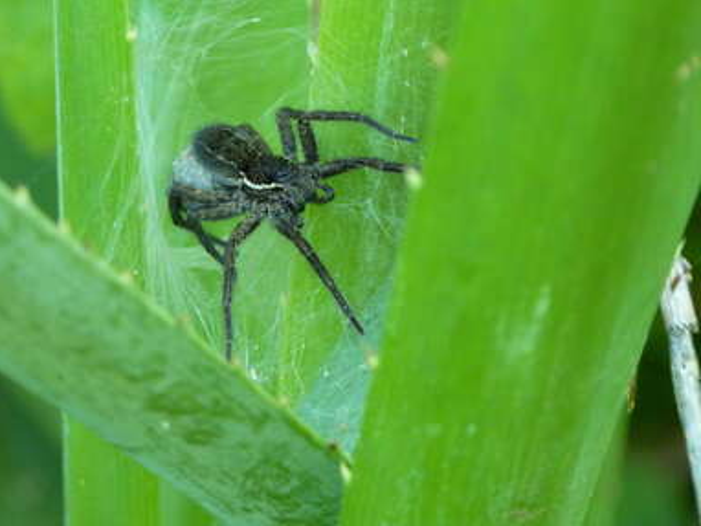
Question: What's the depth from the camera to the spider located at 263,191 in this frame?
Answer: Approx. 198 mm

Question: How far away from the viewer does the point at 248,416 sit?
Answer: Approx. 128 mm

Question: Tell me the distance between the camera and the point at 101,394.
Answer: Approx. 126 mm

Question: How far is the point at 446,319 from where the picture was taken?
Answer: Approx. 122 mm

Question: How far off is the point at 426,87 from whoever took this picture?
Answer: Approx. 150 mm

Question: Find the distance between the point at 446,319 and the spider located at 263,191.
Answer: Approx. 77 mm

